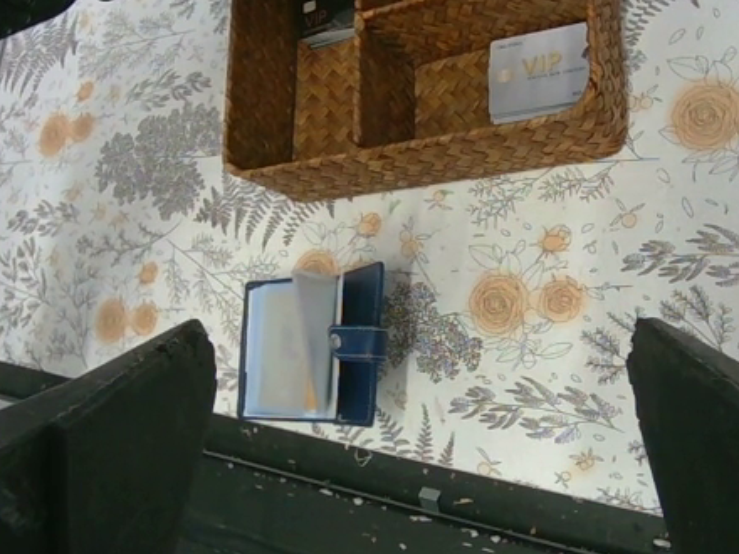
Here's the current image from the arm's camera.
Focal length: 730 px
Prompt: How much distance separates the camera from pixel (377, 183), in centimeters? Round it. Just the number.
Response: 50

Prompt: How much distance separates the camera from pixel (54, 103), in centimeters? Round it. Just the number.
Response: 75

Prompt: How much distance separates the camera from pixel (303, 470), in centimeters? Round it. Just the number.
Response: 53

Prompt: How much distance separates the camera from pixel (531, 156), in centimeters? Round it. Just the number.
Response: 44

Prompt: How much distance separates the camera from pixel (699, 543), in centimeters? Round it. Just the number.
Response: 11

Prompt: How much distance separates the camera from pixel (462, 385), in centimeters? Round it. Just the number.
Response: 47

